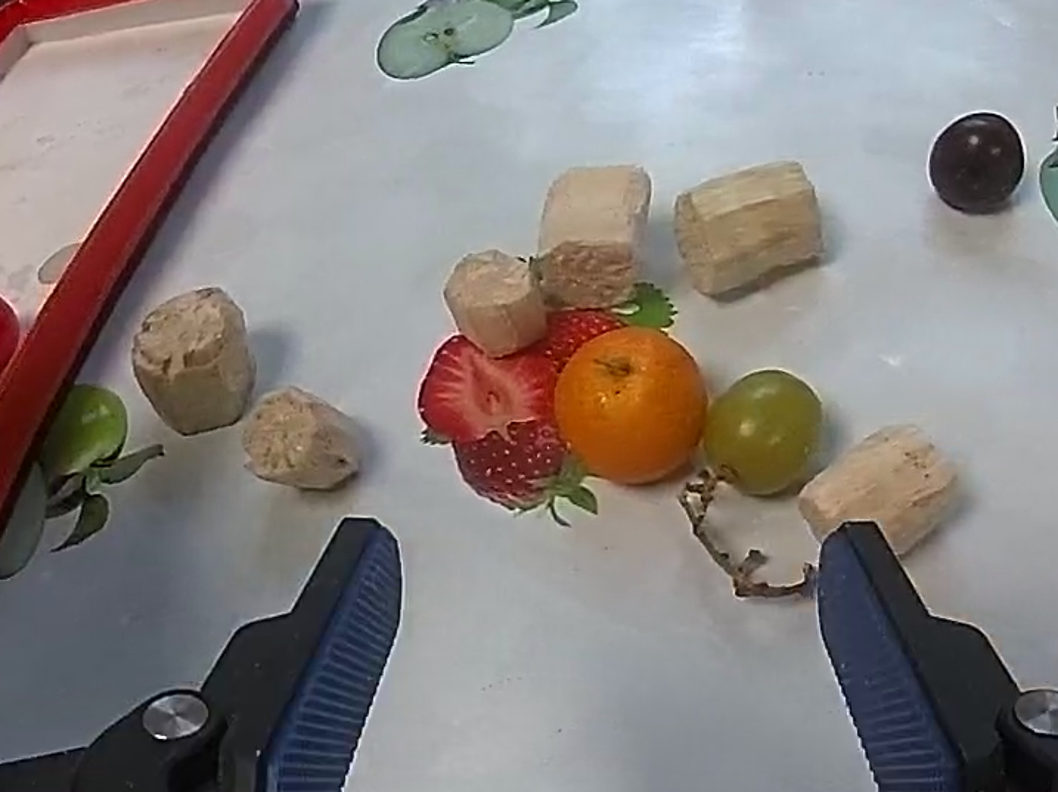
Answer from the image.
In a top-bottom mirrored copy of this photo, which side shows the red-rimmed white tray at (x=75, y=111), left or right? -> left
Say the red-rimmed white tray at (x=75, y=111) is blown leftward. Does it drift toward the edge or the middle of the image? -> the edge
